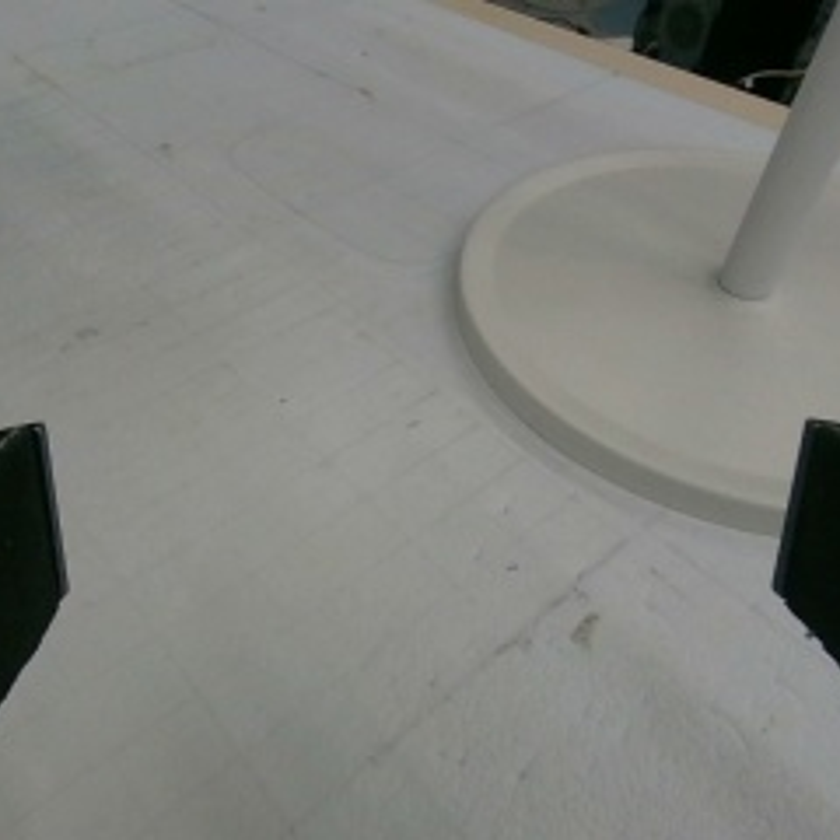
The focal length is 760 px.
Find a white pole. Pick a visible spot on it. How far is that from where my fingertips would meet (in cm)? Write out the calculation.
Where the fingertips would meet: pixel (395, 463), depth ≈ 11.2 cm
White pole: pixel (785, 176), depth ≈ 24.1 cm
Forward = object depth − fingertip depth = 24.1 − 11.2 = 12.9 cm
Right of the fingertips ≈ 13.5 cm
Down from the fingertips ≈ -8.4 cm
Total distance = √(forward² + right² + down²) = √(12.9² + 13.5² + (-8.4)²) = 20.5 cm
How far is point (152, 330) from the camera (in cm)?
28.4
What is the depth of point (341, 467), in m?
0.23
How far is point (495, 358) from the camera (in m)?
0.25
